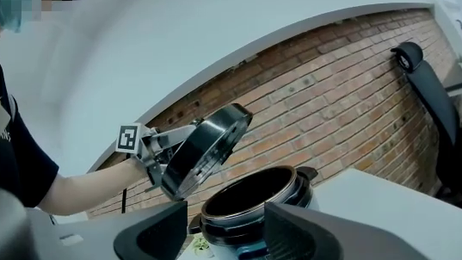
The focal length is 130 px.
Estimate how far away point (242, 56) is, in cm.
52.8
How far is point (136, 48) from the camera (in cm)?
67.6
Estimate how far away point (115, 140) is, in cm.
71.4
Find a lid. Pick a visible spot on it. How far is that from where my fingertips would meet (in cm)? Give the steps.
Where the fingertips would meet: pixel (214, 201), depth ≈ 10.7 cm
Lid: pixel (199, 157), depth ≈ 15.9 cm
Forward = object depth - fingertip depth = 15.9 - 10.7 = 5.2 cm
Right of the fingertips ≈ -2.3 cm
Down from the fingertips ≈ -3.2 cm
Distance = sqrt(forward^2 + right^2 + down^2) = sqrt(5.2^2 + (-2.3)^2 + (-3.2)^2) = 6.5 cm
